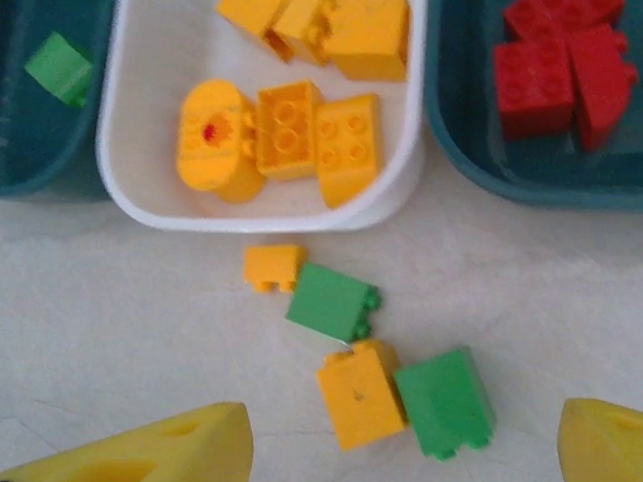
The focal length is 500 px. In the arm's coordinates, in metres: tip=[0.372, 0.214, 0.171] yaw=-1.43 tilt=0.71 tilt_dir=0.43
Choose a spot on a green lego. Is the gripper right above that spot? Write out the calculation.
Green lego: pixel (442, 390)
Spot straight below the gripper: (473, 381)
Offset right in the image ≈ -0.014 m
Offset up in the image ≈ -0.004 m
Image right, in the arm's axes = (cos(yaw), sin(yaw)) = (cos(-1.43), sin(-1.43)) = (0.140, -0.990)
Image up, in the arm's axes = (-sin(yaw), cos(yaw)) = (0.990, 0.140)
Move = offset right * image right + offset up * image up = -0.014 * (0.140, -0.990) + (-0.004) * (0.990, 0.140) = (-0.006, 0.013) m
Goal = tip + move = (0.372, 0.214) + (-0.006, 0.013) = (0.366, 0.227) m
Length of the move = sqrt((-0.006)^2 + 0.013^2) = 0.014 m
Lined up (within 0.02 m)? 0.014 < 0.02, so yes
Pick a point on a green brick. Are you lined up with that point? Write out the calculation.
Green brick: pixel (60, 67)
Spot straight below the gripper: (473, 381)
Offset right in the image ≈ -0.248 m
Offset up in the image ≈ 0.188 m
Image right, in the arm's axes = (cos(yaw), sin(yaw)) = (cos(-1.43), sin(-1.43)) = (0.140, -0.990)
Image up, in the arm's axes = (-sin(yaw), cos(yaw)) = (0.990, 0.140)
Move = offset right * image right + offset up * image up = -0.248 * (0.140, -0.990) + 0.188 * (0.990, 0.140) = (0.151, 0.272) m
Goal = tip + move = (0.372, 0.214) + (0.151, 0.272) = (0.523, 0.486) m
Length of the move = sqrt(0.151^2 + 0.272^2) = 0.311 m
Lined up (within 0.02 m)? 0.311 >= 0.02, so no
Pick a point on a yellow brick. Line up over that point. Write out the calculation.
Yellow brick: pixel (357, 383)
Spot straight below the gripper: (473, 381)
Offset right in the image ≈ -0.053 m
Offset up in the image ≈ -0.002 m
Image right, in the arm's axes = (cos(yaw), sin(yaw)) = (cos(-1.43), sin(-1.43)) = (0.140, -0.990)
Image up, in the arm's axes = (-sin(yaw), cos(yaw)) = (0.990, 0.140)
Move = offset right * image right + offset up * image up = -0.053 * (0.140, -0.990) + (-0.002) * (0.990, 0.140) = (-0.009, 0.052) m
Goal = tip + move = (0.372, 0.214) + (-0.009, 0.052) = (0.363, 0.266) m
Length of the move = sqrt((-0.009)^2 + 0.052^2) = 0.053 m
Lined up before the move (within 0.02 m)? 0.053 >= 0.02, so no
